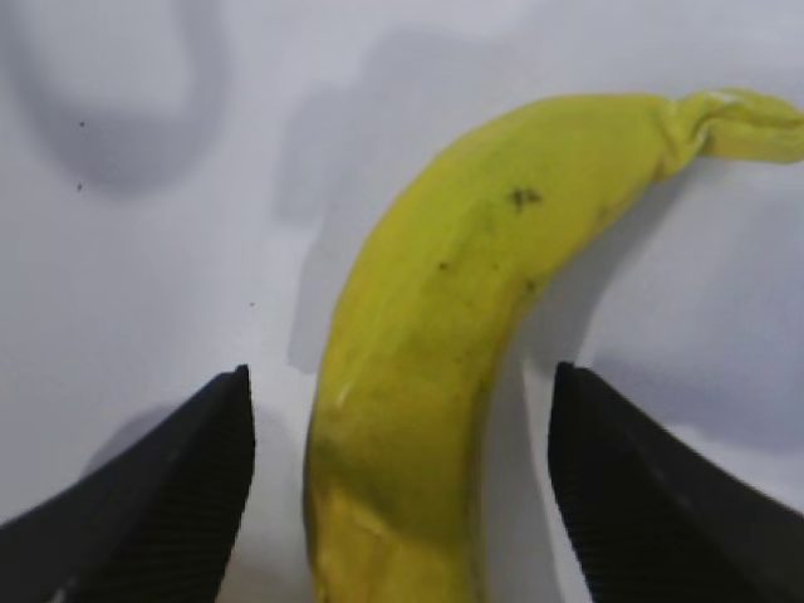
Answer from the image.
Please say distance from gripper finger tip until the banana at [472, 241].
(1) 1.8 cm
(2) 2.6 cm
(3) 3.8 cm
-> 3
